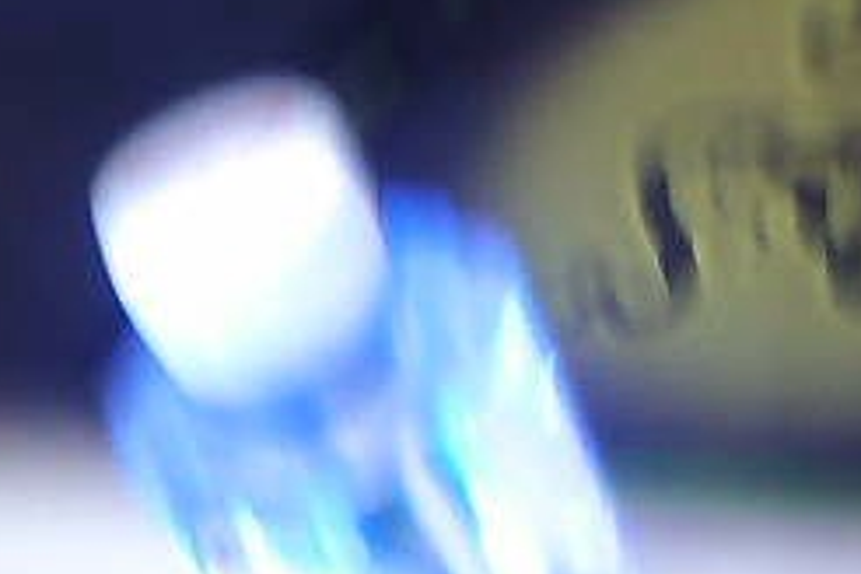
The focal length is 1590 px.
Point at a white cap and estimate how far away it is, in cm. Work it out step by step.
Position in the image: (232, 211)
Opposite edges: (117, 293), (368, 186)
Span in the image = √((368 - 117)² + (293 - 186)²) = 273 px
Physical span ≈ 3.1 cm
Depth = focal length × physical span / span in the image = 1590 × 3.1 / 273 = 18.1 cm
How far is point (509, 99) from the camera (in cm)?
41.0
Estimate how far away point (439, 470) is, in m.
0.19
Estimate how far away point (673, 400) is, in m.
0.30
